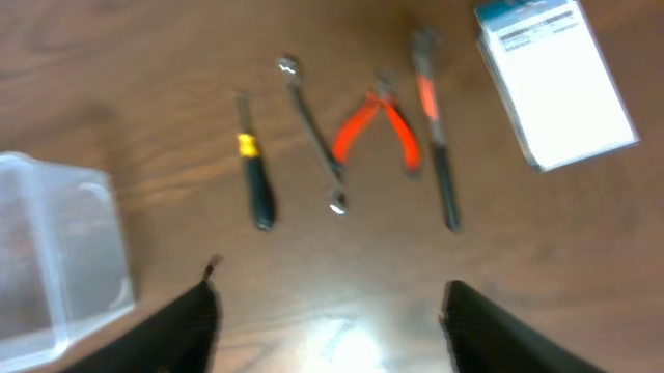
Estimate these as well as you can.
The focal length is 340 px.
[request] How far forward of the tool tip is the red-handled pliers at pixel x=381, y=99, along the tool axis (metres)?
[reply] 0.260 m.
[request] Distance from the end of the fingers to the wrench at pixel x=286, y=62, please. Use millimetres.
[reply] 300 mm.
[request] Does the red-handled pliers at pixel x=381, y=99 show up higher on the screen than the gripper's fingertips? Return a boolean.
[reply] True.
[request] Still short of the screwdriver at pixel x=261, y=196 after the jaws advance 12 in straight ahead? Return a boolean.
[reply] False
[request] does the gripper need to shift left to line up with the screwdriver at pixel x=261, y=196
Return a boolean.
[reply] True
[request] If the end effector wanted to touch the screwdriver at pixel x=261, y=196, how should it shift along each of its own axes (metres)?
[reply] Left: 0.069 m, down: 0.080 m, forward: 0.231 m.
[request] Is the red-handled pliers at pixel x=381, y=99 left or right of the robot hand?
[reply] Right.
